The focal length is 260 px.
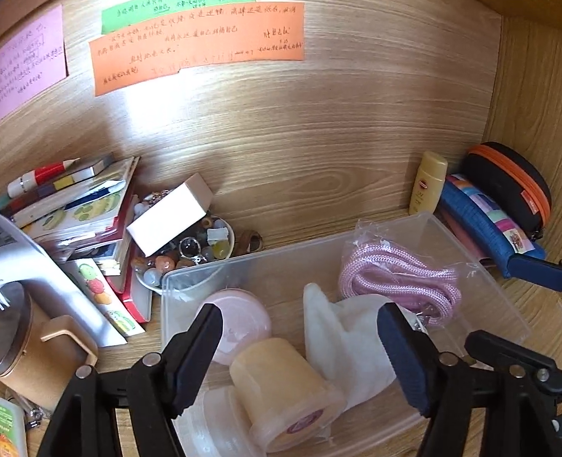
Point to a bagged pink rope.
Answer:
(397, 280)

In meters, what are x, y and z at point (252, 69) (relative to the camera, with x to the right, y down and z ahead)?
(-0.030, -0.152, 0.214)

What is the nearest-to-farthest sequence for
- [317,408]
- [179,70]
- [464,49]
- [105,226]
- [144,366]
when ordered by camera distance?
1. [144,366]
2. [317,408]
3. [105,226]
4. [179,70]
5. [464,49]

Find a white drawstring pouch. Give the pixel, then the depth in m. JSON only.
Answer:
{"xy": [351, 339], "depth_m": 0.158}

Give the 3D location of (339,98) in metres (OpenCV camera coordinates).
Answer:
(0.061, -0.142, 0.253)

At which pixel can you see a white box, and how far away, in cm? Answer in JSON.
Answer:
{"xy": [170, 216], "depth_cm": 20.6}

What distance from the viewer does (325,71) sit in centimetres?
23.0

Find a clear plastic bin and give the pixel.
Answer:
(504,304)

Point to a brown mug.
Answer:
[19, 343]

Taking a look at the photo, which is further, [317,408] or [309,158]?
[309,158]

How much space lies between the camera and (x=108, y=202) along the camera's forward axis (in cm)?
16.8

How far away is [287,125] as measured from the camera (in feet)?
0.850

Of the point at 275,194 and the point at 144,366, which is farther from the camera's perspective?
the point at 275,194

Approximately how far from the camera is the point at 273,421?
0.113 m

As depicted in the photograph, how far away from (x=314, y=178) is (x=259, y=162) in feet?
0.236

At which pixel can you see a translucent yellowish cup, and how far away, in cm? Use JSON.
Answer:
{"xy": [286, 393], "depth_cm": 12.7}

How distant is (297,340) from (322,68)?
0.268 meters

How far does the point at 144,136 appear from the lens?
22.4cm

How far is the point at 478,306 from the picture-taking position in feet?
0.569

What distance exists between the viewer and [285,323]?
236 mm

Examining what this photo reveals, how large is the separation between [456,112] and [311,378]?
0.383 meters

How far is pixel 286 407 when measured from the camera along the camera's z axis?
0.389 feet

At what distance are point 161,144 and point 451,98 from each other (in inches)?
14.60
